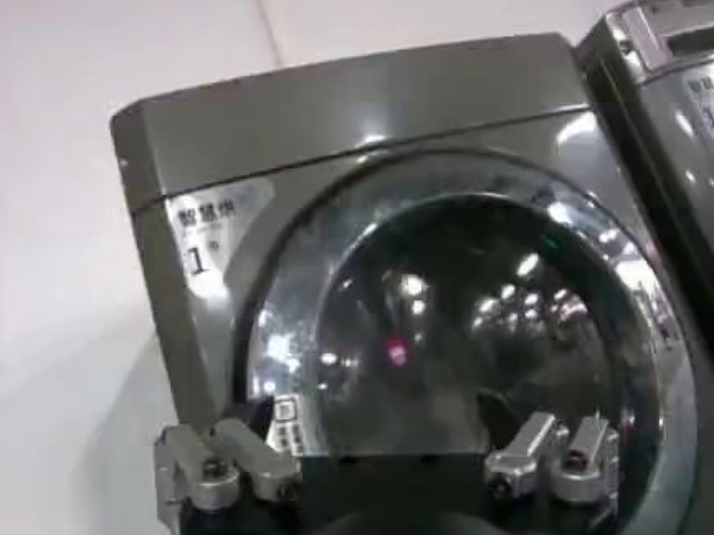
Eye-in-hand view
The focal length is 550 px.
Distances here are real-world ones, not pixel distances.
A straight line from the spot at (x=481, y=147) to the spot at (x=395, y=231) would be 161 millimetres long.
Ranking the spot at (x=529, y=9) and the spot at (x=210, y=192) by depth, the farther comes out as the spot at (x=529, y=9).
The spot at (x=268, y=240) and the spot at (x=124, y=395) sit about 788 millimetres from each other.
The depth of the spot at (x=481, y=147) is 681 millimetres.
